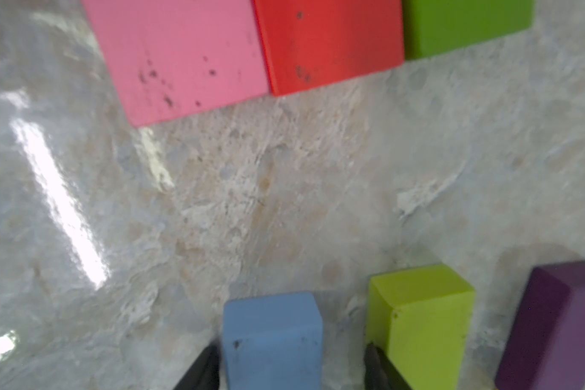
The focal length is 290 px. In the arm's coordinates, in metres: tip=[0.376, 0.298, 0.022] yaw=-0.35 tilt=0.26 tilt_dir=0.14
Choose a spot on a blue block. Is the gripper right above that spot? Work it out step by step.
Blue block: pixel (271, 361)
Going straight down, the gripper lands at: (297, 360)
Gap right in the image: about -0.010 m
Gap up in the image: about 0.013 m
Image right, in the arm's axes = (cos(yaw), sin(yaw)) = (cos(-0.35), sin(-0.35)) = (0.939, -0.343)
Image up, in the arm's axes = (-sin(yaw), cos(yaw)) = (0.343, 0.939)
Move = gap right * image right + gap up * image up = -0.010 * (0.939, -0.343) + 0.013 * (0.343, 0.939) = (-0.005, 0.016) m
Target = tip + move = (0.376, 0.298) + (-0.005, 0.016) = (0.371, 0.314) m
Length of the move = sqrt((-0.005)^2 + 0.016^2) = 0.017 m
Lined up (within 0.02 m)? 0.017 < 0.02, so yes
